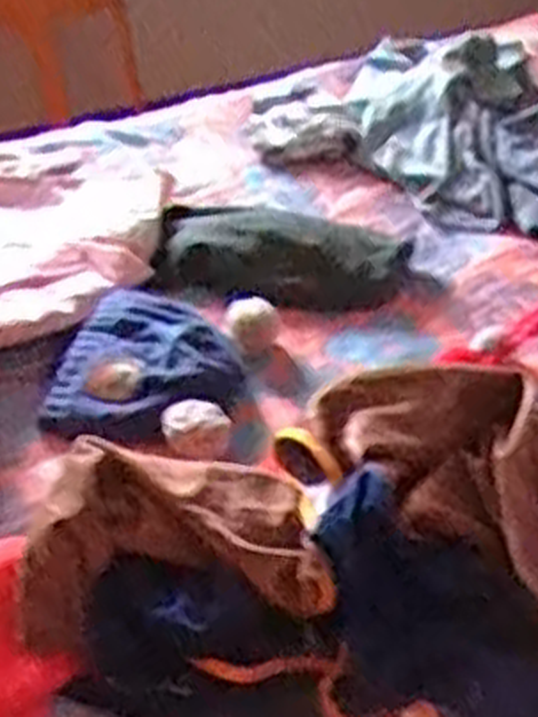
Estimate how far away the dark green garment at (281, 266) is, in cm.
102.4
